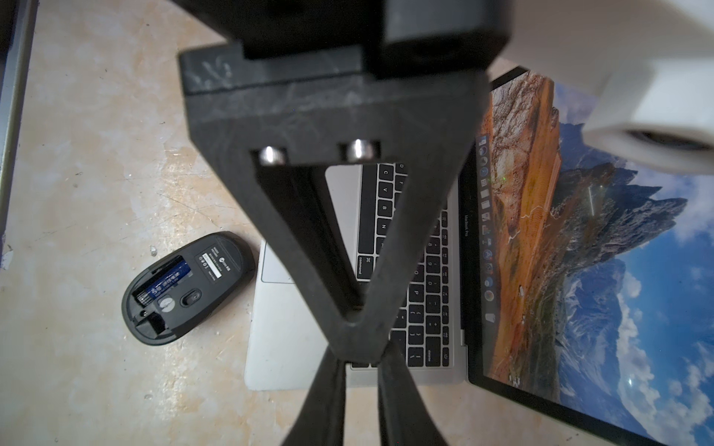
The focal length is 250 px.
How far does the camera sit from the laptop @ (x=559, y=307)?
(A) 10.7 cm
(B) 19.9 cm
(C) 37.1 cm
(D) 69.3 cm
(B) 19.9 cm
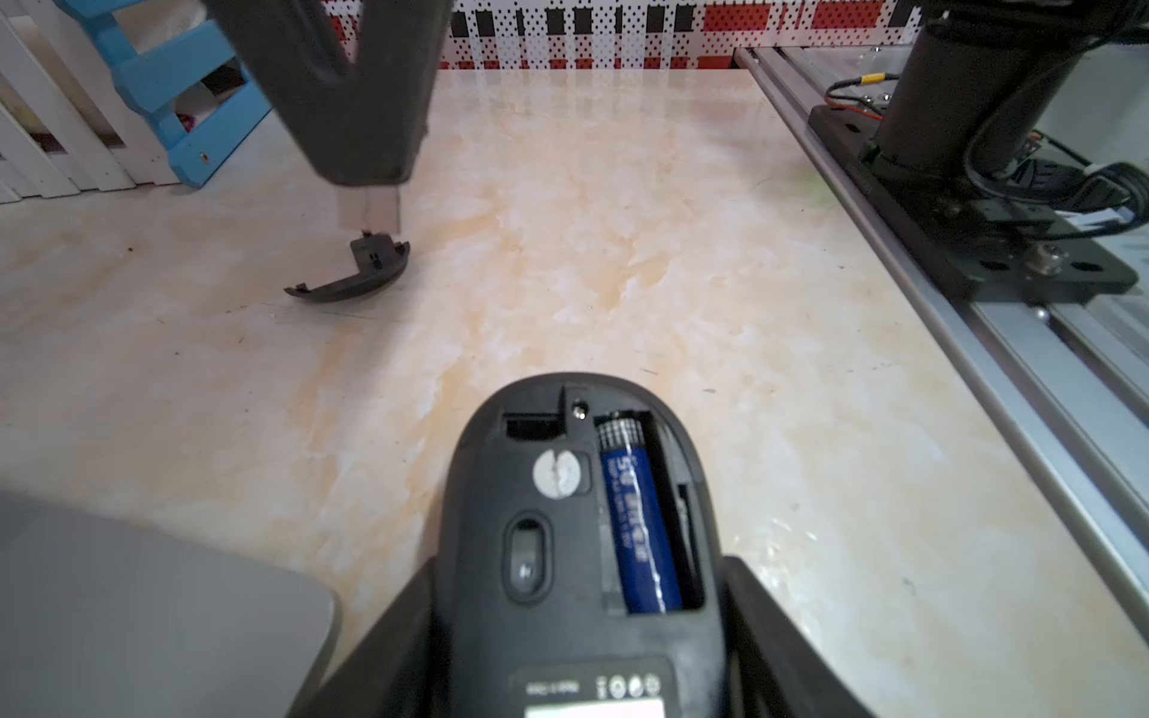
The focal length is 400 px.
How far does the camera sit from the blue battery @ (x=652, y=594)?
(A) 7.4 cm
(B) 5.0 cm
(A) 7.4 cm
